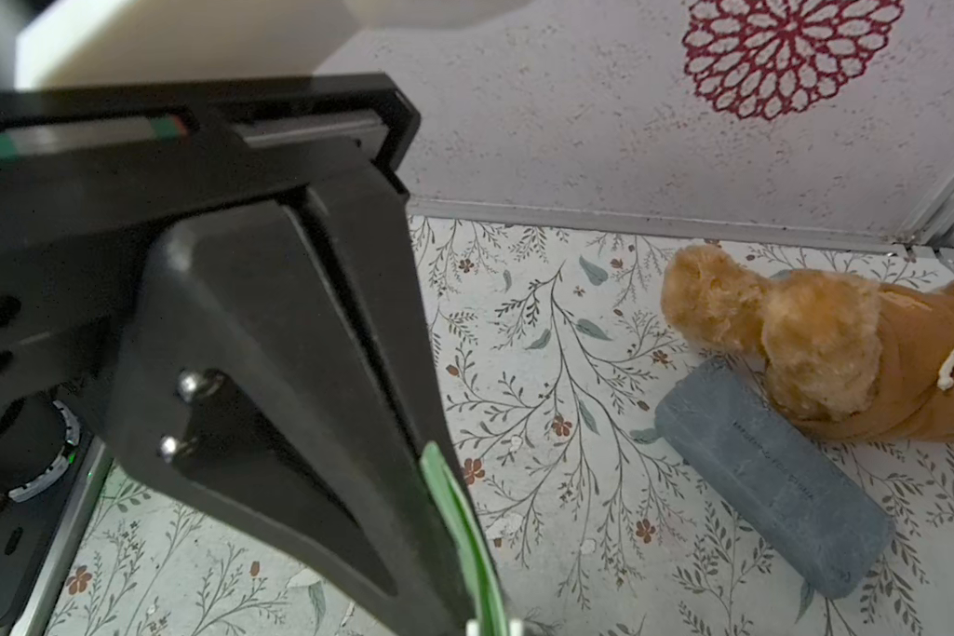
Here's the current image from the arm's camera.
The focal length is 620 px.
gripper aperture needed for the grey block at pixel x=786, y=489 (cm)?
7.2 cm
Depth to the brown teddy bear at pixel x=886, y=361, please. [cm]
40.3 cm
